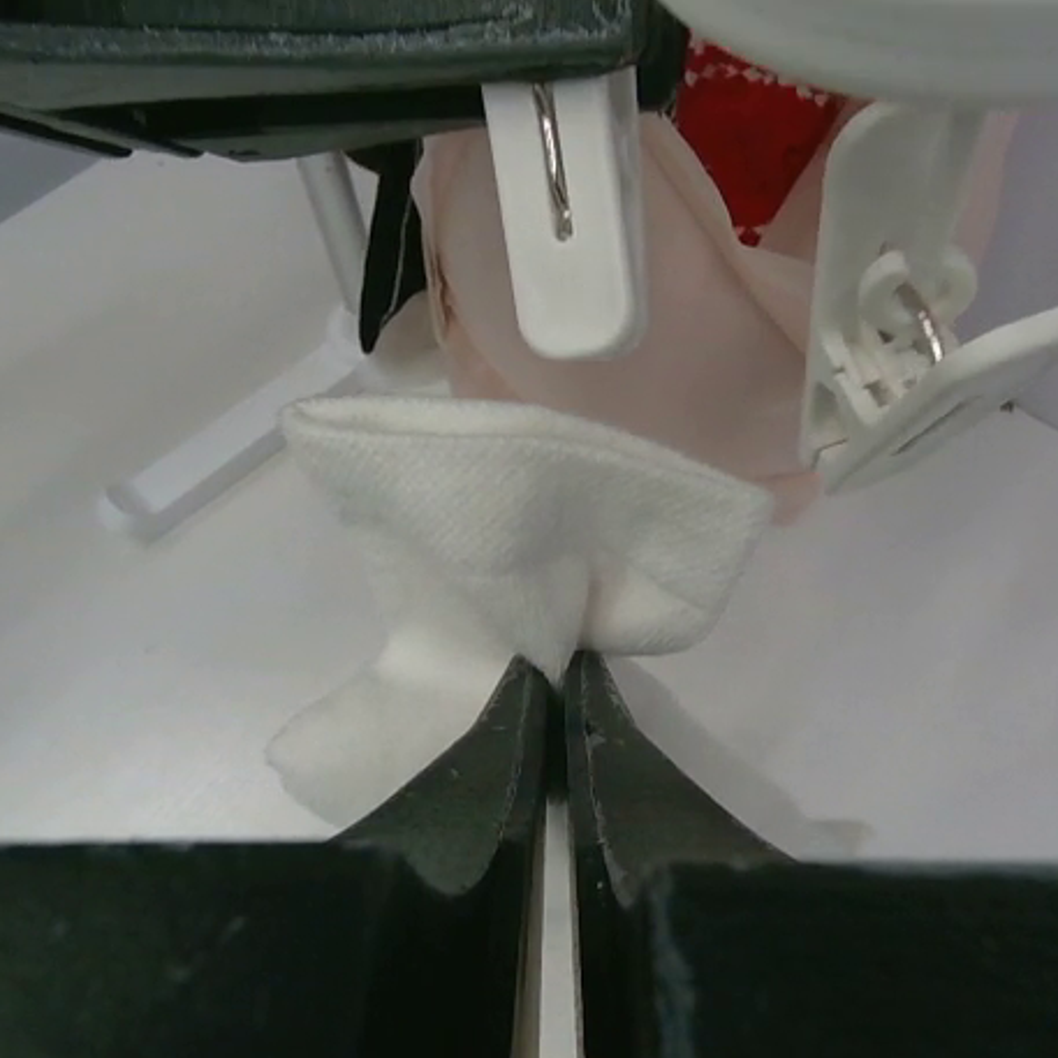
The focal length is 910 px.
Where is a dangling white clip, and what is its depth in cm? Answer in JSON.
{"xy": [566, 140], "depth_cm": 10.3}
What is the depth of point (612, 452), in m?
0.125
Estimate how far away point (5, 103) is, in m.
0.112
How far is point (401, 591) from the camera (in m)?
0.146
